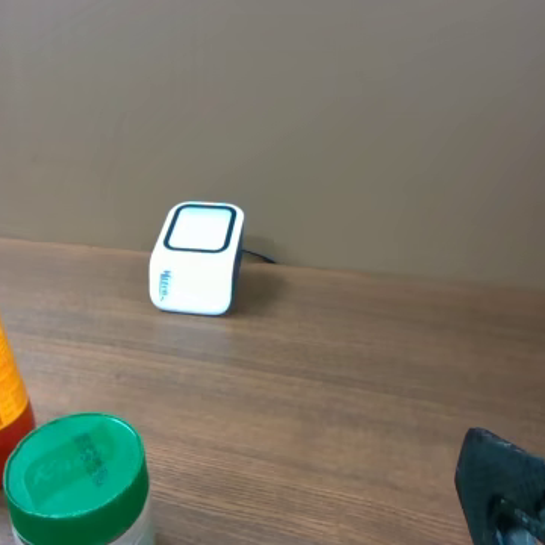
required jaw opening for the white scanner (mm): 94
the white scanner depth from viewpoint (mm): 515
